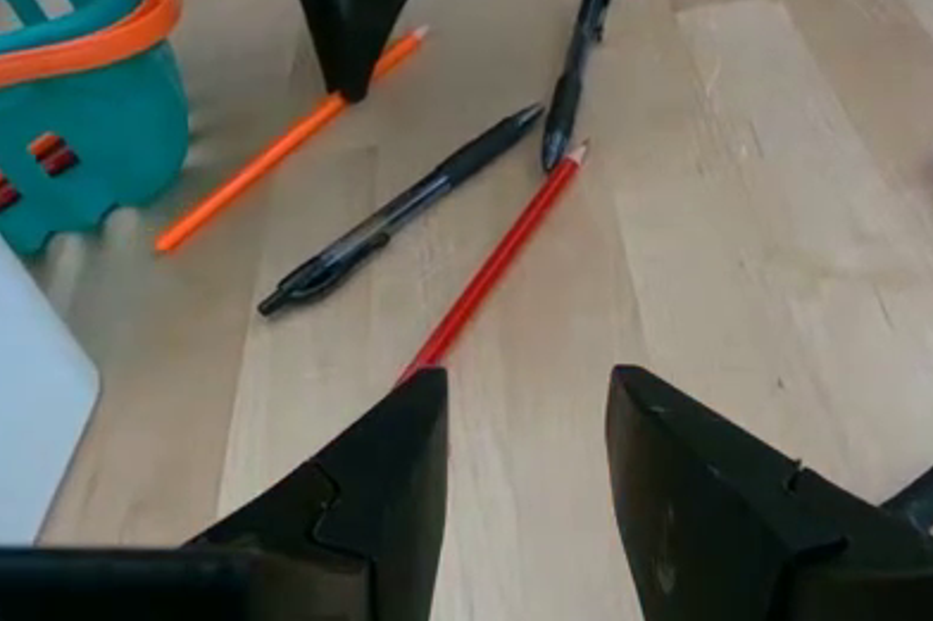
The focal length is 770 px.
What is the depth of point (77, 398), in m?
0.265
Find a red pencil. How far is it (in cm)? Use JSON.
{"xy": [546, 196], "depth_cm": 29.6}
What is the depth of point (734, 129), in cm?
30.6
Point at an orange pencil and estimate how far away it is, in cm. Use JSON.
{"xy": [165, 236], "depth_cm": 32.5}
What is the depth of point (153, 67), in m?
0.312
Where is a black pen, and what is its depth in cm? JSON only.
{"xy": [329, 267], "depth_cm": 29.0}
